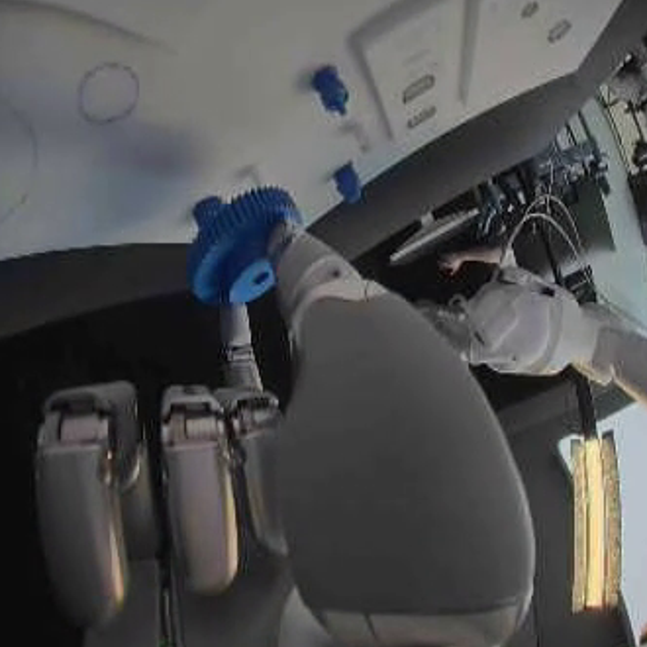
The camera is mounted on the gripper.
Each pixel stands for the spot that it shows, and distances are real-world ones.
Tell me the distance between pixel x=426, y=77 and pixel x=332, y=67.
6.7 cm
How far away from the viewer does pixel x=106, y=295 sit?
18.6 cm
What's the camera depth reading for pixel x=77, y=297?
15.8 cm
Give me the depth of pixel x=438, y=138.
24.1 cm
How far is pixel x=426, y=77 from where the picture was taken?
13.9 cm
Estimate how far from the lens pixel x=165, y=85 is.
8.0 cm
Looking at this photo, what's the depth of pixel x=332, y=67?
11.7 cm
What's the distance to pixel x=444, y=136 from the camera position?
24.2 cm
